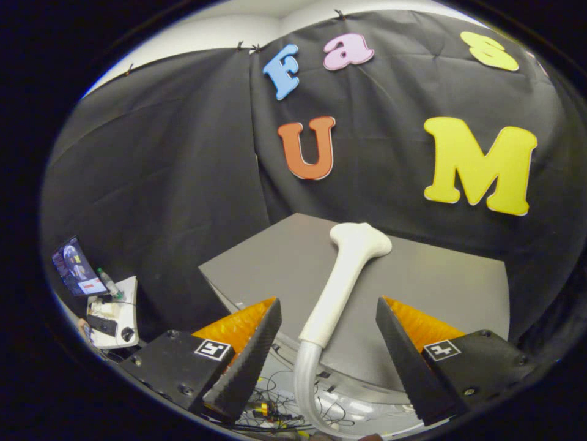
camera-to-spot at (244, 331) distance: 98 millimetres.
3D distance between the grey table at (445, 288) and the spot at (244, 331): 285 millimetres.
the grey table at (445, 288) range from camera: 214 millimetres.
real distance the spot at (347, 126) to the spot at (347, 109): 80 millimetres.
